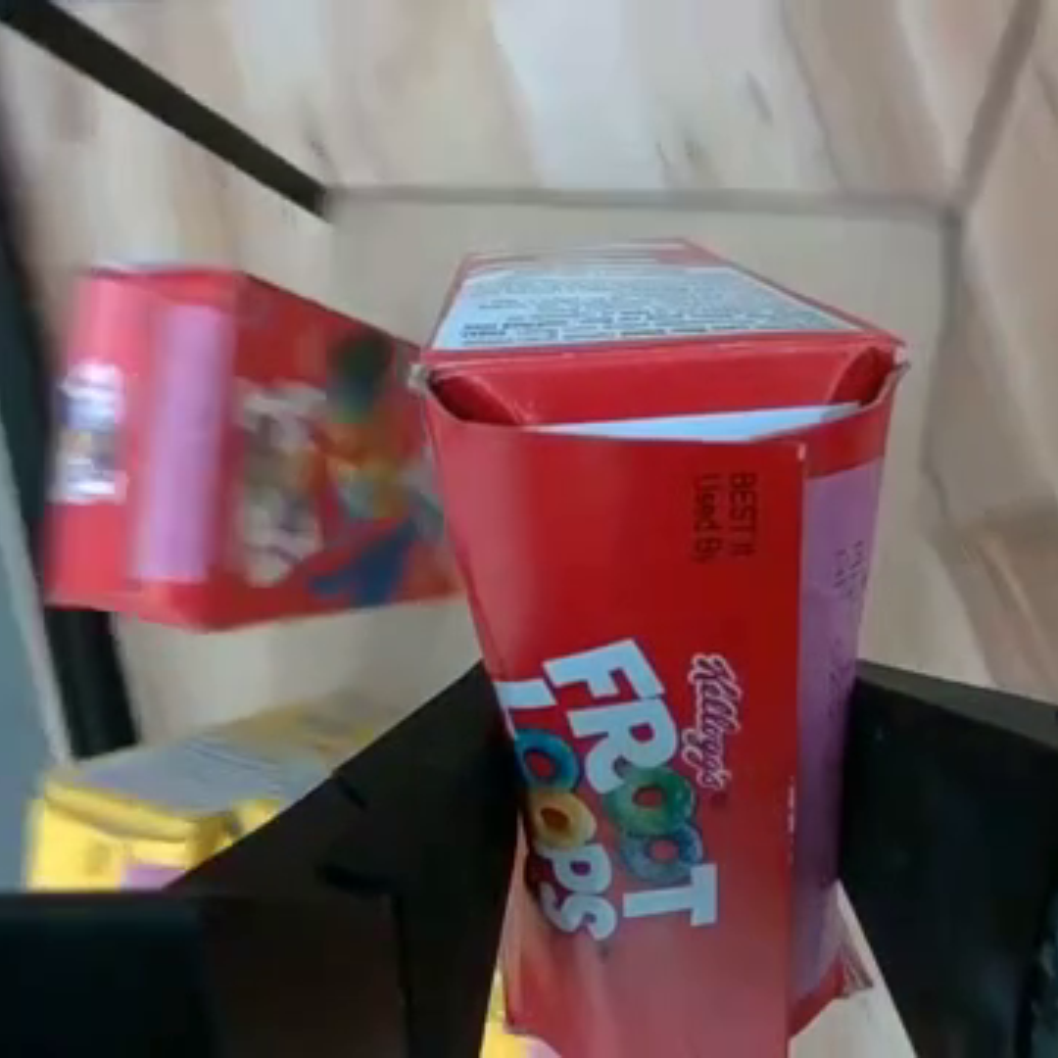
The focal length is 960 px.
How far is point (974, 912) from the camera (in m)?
0.067
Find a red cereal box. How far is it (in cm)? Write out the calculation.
Position in the image: (245, 509)
Endpoints: (249, 277), (249, 621)
Size in the image = 621 - 277 = 344 px
True size ≈ 7.0 cm
Distance from the camera = focal length * true size / size in the image = 960 * 7.0 / 344 = 19.5 cm
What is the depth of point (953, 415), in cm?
30.2
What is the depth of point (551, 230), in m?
0.301
